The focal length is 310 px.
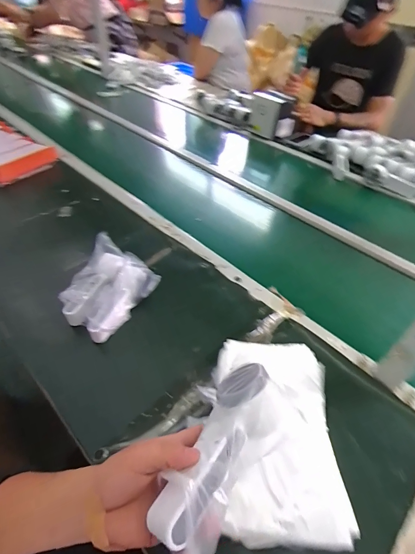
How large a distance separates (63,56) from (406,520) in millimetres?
2833

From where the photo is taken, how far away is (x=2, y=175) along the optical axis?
0.904 m

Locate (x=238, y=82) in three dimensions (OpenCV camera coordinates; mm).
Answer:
(186, -1178, 1851)

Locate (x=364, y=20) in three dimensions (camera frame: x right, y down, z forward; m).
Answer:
(0.538, -0.877, 1.050)

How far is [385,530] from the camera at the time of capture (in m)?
0.388

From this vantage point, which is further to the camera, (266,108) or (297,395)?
(266,108)

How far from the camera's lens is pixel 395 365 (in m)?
0.480

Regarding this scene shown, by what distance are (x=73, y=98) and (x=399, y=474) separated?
193.3 cm

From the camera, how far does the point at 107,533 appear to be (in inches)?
10.30

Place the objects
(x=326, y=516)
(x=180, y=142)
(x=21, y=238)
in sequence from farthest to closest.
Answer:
(x=180, y=142)
(x=21, y=238)
(x=326, y=516)

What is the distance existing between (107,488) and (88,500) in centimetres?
2.3

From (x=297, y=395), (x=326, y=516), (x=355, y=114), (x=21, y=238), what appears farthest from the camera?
(x=355, y=114)

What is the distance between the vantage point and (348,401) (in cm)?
49.3

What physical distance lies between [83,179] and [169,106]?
1.117 metres

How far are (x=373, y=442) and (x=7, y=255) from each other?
0.842 meters

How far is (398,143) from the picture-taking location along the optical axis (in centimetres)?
114.5

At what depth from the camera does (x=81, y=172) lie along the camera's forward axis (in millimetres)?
1003

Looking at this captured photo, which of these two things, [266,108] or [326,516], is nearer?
[326,516]

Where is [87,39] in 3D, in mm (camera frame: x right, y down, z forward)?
(-839, -1661, 2126)

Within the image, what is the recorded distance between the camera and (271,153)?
1275mm

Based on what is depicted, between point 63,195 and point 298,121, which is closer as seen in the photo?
point 63,195

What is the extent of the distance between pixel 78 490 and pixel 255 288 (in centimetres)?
47.8

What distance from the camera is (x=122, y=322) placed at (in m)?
0.575
